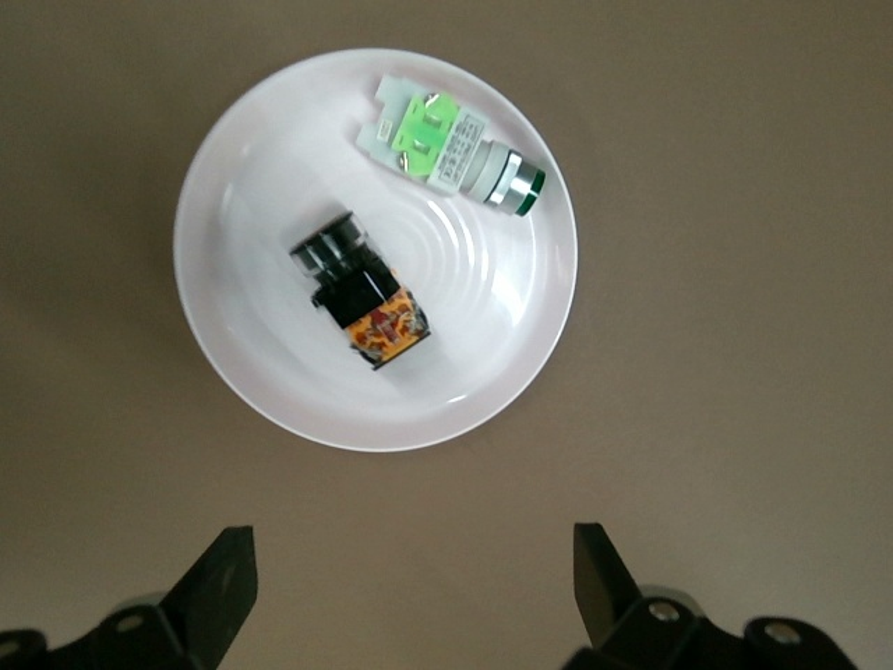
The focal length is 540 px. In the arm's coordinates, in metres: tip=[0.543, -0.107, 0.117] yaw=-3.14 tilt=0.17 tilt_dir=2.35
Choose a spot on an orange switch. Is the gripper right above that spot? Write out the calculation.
Orange switch: pixel (360, 292)
Spot straight below the gripper: (398, 400)
Offset right in the picture: about -0.016 m
Offset up in the picture: about 0.060 m
Picture right, in the arm's axes = (cos(yaw), sin(yaw)) = (cos(-3.14), sin(-3.14)) = (-1.000, -0.002)
Picture up, in the arm's axes = (-sin(yaw), cos(yaw)) = (0.002, -1.000)
Move = offset right * picture right + offset up * picture up = -0.016 * (-1.000, -0.002) + 0.060 * (0.002, -1.000) = (0.016, -0.060) m
New position = tip + move = (0.543, -0.107) + (0.016, -0.060) = (0.559, -0.167) m
Distance to move = sqrt(0.016^2 + (-0.060)^2) = 0.062 m
Lined up (within 0.02 m)? 0.062 >= 0.02, so no
